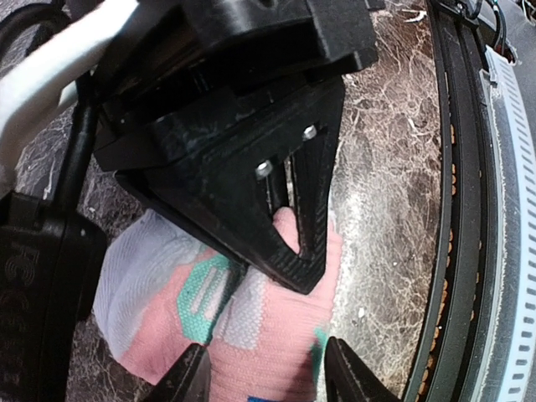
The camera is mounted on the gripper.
### Need depth of the sock near (266, 347) from the camera.
Around 0.091 m

### how do i move the hand so it points straight at the sock near (266, 347), left/right and up/down
0.000 m to the left; 0.001 m up

